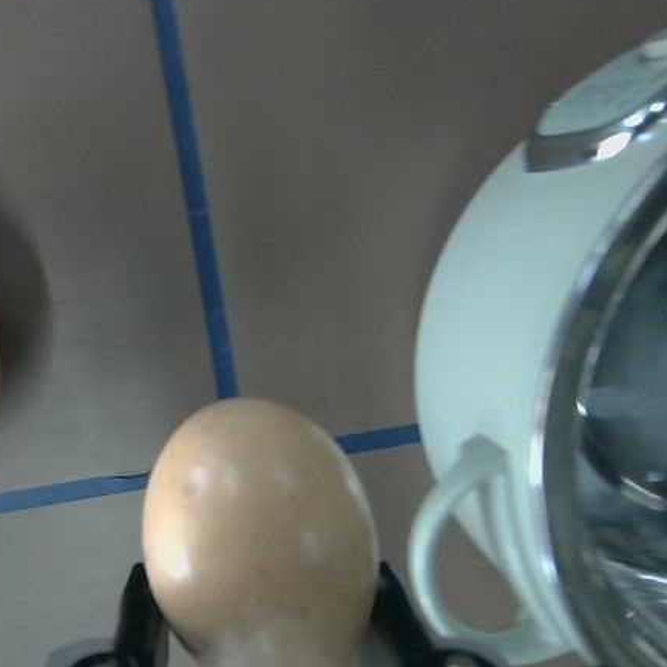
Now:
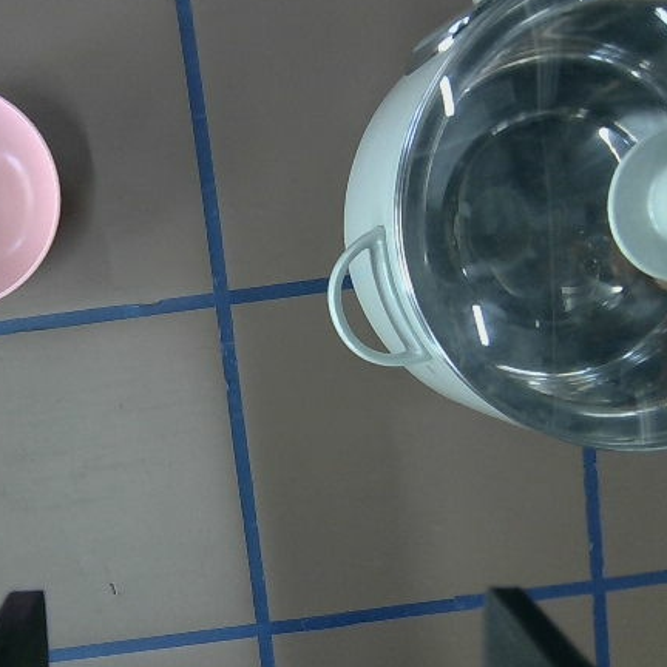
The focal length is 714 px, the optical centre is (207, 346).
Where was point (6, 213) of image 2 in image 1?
out of view
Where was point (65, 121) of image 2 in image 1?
[4, 228]
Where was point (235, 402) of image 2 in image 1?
hidden
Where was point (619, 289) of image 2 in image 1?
out of view
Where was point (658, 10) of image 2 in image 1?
out of view
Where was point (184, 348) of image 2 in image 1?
hidden
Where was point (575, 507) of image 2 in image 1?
out of view
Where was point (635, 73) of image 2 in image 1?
out of view
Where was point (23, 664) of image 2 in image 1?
on the gripper
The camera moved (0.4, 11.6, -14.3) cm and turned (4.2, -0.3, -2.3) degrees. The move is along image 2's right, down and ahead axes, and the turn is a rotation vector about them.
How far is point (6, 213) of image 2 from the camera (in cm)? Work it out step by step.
Match in image 1: out of view, so can't triangulate
Depth by eye ≈ 47.3 cm
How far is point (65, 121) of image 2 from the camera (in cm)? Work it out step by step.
Match in image 1: (4, 228)
Lens distortion: small
With the camera's turn undone = (4, 228) rotated by (-4.2, 0.3, 2.3) degrees = (14, 273)
Shift in y = 273 - 121 = 152 px
Pixels from centre = 273 - 346 = -73 px
Depth = (focal length * move down - pixels from centre * move ahead) / shift = (714 * 11.6 - (-73) * (-14.3)) / 152 = (8282.4 - 1043.9) / 152 = 7238.5 / 152 = 47.6 cm
